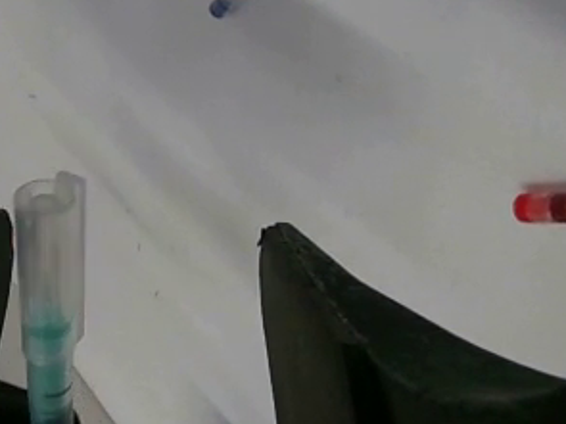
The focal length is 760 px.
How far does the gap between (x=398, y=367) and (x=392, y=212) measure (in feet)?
0.75

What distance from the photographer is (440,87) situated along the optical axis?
25.8 centimetres

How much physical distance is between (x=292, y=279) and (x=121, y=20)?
315 millimetres

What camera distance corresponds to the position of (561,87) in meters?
0.23

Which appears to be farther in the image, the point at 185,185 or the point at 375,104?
the point at 185,185

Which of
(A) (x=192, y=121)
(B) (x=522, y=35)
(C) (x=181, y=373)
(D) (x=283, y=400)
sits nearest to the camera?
(D) (x=283, y=400)

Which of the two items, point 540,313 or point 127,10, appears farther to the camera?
point 127,10

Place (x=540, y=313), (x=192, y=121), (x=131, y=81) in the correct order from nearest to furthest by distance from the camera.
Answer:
1. (x=540, y=313)
2. (x=192, y=121)
3. (x=131, y=81)

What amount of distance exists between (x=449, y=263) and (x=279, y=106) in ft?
0.31

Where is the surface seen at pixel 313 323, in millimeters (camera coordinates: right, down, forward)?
(4, 14, 102)

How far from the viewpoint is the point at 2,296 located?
0.459ft

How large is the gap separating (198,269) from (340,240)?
14.6 cm

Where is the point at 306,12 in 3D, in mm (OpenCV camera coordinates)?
(8, -76, 288)

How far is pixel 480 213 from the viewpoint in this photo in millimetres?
271

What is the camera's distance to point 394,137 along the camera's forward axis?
0.932ft

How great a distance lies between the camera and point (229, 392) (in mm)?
509

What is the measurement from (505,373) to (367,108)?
21.5 centimetres

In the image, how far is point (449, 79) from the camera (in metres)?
0.25

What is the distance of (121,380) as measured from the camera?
2.252ft

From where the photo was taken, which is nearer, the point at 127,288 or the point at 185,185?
the point at 185,185

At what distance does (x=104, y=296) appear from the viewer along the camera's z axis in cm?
62.3

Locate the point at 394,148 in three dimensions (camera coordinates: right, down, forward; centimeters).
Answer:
(4.0, -2.4, 28.7)

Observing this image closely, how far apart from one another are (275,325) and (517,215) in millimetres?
139
